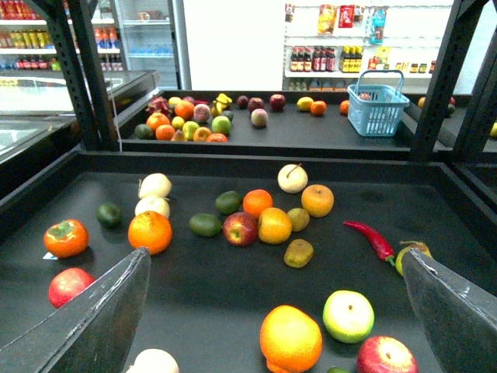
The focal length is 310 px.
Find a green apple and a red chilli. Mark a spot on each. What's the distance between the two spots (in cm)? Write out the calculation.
Green apple: at (349, 315), depth ≈ 50.3 cm
Red chilli: at (371, 239), depth ≈ 73.6 cm
Gap in the image plane ≈ 15.6 cm
Depth gap = 73.6 - 50.3 = 23.3 cm
Straight-line distance = √(gap in the image plane² + depth gap²) = √(15.6² + 23.3²) = 28.0 cm
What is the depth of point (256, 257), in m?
0.707
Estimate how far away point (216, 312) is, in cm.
58.2
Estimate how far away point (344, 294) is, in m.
0.531
